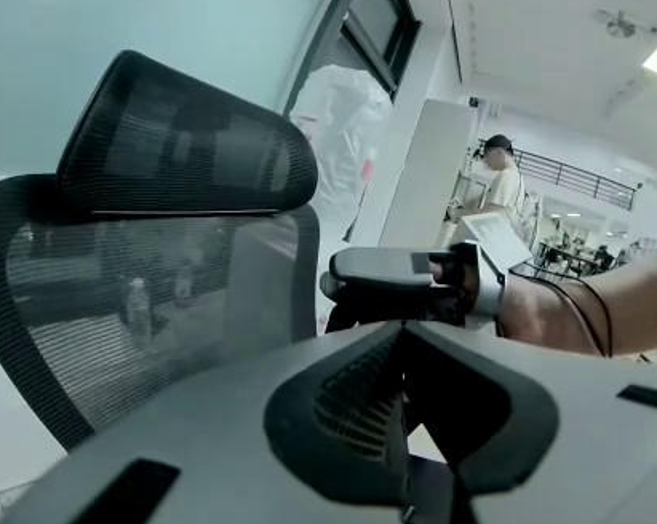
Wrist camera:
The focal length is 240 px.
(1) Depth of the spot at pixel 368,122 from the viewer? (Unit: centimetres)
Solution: about 51.3 cm
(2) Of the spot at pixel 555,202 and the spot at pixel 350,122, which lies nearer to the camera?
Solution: the spot at pixel 350,122
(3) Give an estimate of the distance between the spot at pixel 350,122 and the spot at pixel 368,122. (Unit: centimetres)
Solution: about 4.8 cm
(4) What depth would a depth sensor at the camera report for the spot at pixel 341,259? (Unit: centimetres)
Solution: about 20.4 cm
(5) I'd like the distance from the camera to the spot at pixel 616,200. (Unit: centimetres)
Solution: about 275.0 cm
